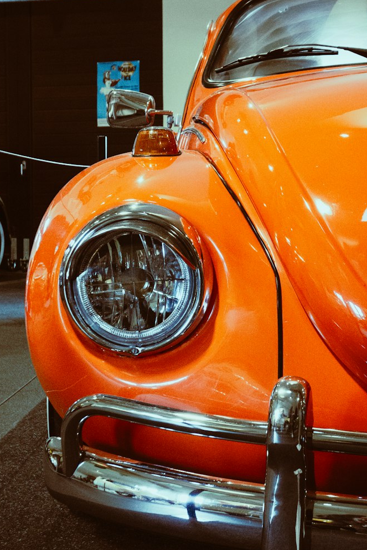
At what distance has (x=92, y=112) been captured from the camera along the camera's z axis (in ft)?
26.6

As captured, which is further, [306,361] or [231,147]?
[231,147]

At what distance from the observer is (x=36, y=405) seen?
231cm

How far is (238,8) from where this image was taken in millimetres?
2230

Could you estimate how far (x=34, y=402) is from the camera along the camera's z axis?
2354 millimetres

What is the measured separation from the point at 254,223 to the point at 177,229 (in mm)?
136

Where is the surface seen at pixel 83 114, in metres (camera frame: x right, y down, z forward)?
(-1.30, -2.11, 8.12)

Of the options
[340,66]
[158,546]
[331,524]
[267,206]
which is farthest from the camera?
[340,66]

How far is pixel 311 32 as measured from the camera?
2161 millimetres

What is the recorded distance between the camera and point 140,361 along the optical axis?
1.03 metres

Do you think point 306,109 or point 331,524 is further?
point 306,109

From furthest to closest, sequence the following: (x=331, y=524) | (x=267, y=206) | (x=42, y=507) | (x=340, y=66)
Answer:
(x=340, y=66) > (x=42, y=507) > (x=267, y=206) > (x=331, y=524)

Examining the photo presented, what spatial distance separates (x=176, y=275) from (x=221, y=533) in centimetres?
40

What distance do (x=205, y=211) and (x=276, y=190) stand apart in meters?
0.13

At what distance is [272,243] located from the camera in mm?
1026

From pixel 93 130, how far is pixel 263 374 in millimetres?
7508

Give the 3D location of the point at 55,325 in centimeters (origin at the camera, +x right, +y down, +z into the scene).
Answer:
(-22, 9, 109)

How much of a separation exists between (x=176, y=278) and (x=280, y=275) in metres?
0.17

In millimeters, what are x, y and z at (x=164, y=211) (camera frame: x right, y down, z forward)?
(-31, -108, 1042)

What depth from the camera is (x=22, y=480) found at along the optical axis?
5.46 ft

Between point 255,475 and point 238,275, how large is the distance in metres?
0.32

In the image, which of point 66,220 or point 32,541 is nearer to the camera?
point 66,220

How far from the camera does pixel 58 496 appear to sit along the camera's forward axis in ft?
3.40
